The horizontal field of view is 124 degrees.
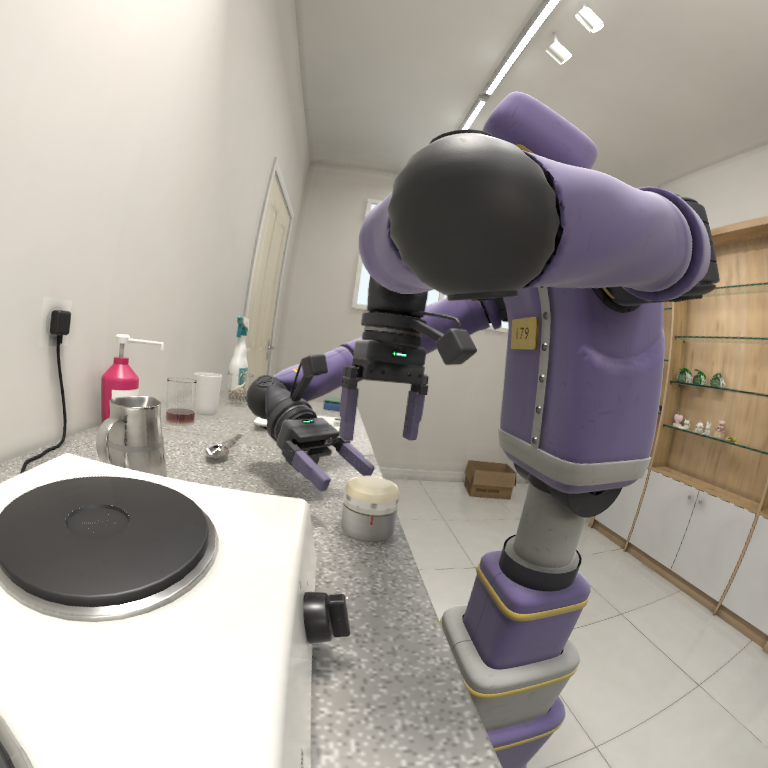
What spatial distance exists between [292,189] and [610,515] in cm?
326.0

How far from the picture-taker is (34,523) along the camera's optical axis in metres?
0.125

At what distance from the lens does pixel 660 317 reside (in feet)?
1.078

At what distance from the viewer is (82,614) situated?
92 millimetres

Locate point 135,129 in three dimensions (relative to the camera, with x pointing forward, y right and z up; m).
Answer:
(0.455, -0.496, 0.508)

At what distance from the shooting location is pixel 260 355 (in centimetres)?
217.8

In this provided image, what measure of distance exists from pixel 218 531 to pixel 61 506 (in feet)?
0.372

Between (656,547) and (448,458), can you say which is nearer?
(656,547)

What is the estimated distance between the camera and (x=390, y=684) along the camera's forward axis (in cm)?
17.0

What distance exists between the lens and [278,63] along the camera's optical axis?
3.599 feet

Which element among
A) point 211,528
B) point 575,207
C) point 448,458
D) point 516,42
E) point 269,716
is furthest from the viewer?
point 448,458

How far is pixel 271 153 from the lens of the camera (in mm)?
1474

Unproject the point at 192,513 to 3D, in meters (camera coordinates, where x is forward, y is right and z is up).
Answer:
(0.202, -0.127, -0.086)

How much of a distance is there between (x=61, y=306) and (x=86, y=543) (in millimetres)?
509

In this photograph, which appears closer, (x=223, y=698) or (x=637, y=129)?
(x=223, y=698)

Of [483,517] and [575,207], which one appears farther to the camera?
[483,517]

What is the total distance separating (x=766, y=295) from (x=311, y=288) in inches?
126.56

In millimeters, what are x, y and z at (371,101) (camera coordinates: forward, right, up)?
(1773, -80, 1809)

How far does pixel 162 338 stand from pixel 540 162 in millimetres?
961

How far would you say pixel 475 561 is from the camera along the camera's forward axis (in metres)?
1.786

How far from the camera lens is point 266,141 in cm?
133.6

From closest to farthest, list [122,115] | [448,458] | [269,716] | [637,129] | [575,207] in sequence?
[269,716], [575,207], [122,115], [637,129], [448,458]

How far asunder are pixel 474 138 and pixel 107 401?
690 millimetres
